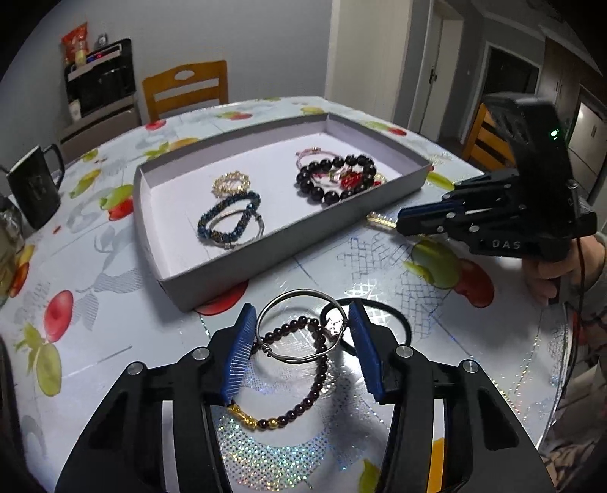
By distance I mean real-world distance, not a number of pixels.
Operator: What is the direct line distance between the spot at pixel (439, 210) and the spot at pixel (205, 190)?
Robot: 0.225 m
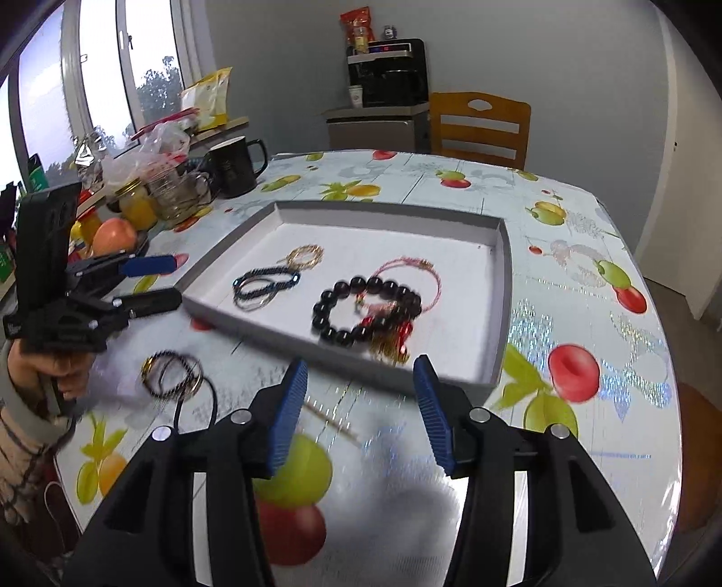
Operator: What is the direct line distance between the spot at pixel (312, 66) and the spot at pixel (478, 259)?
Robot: 1.590 m
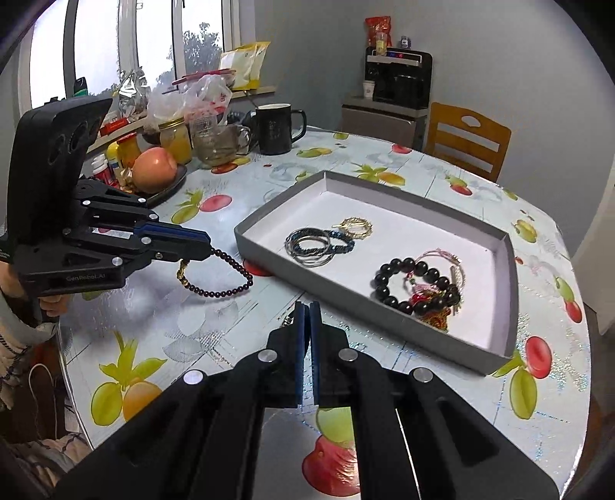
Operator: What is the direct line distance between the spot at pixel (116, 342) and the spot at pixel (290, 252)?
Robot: 0.219 m
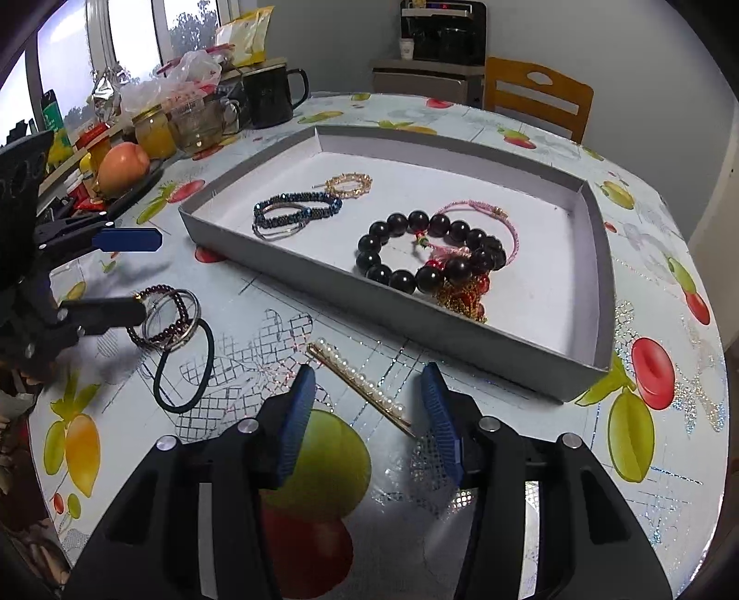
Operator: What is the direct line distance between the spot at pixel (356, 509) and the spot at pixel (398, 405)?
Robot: 0.050 m
